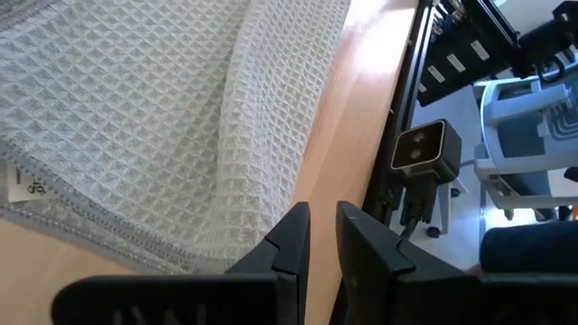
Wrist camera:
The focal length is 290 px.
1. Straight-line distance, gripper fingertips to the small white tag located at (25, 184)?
12.6cm
